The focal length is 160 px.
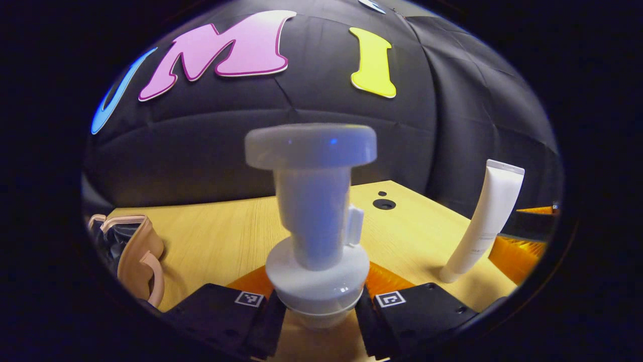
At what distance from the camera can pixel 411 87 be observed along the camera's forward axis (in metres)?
0.382

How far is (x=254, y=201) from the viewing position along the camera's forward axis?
1.184ft

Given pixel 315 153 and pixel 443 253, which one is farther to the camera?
pixel 443 253

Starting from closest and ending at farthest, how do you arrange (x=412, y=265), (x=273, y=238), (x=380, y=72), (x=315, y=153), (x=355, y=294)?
(x=315, y=153)
(x=355, y=294)
(x=412, y=265)
(x=273, y=238)
(x=380, y=72)

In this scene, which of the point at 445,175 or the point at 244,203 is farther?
the point at 445,175

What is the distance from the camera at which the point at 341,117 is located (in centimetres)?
34.9

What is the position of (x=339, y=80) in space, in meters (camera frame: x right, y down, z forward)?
(0.033, -0.270, 0.302)

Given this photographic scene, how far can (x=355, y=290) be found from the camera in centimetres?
6.6

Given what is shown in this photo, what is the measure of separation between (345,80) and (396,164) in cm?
32.7

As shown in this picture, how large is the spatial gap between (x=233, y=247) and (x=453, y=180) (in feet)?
2.425

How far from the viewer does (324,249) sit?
64 mm

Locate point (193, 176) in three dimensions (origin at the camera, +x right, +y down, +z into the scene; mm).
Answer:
(-299, -20, 281)

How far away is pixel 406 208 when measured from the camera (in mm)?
342

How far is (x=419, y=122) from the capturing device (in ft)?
1.477

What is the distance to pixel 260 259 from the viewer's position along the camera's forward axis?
0.197 metres

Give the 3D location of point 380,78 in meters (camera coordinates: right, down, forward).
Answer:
(0.151, -0.328, 0.333)

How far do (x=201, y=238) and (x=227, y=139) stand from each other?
0.224 metres

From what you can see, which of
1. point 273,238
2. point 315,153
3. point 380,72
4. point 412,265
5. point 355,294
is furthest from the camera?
point 380,72

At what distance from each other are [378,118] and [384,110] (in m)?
0.037

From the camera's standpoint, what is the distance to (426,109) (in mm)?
442

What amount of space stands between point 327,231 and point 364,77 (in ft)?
1.403

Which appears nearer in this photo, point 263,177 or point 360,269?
point 360,269

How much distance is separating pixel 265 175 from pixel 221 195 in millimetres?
127
